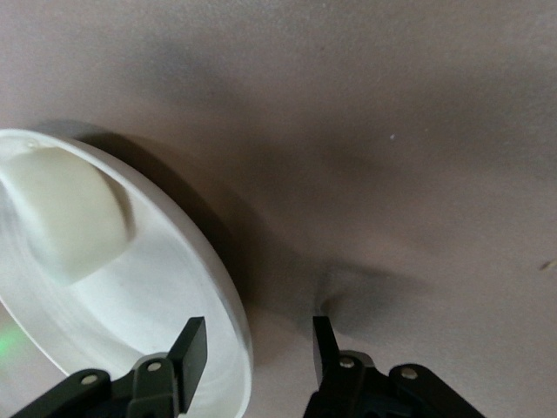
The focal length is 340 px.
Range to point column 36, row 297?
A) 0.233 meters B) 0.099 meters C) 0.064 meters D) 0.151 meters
A) 0.233 meters
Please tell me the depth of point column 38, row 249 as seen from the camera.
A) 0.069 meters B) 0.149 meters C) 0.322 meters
B) 0.149 meters
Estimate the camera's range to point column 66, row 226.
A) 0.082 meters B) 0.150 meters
B) 0.150 meters
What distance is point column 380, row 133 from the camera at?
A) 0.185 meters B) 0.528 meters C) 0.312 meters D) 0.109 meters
D) 0.109 meters
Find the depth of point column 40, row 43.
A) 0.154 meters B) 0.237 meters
A) 0.154 meters
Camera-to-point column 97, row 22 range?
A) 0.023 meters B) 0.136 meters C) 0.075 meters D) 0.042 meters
B) 0.136 meters
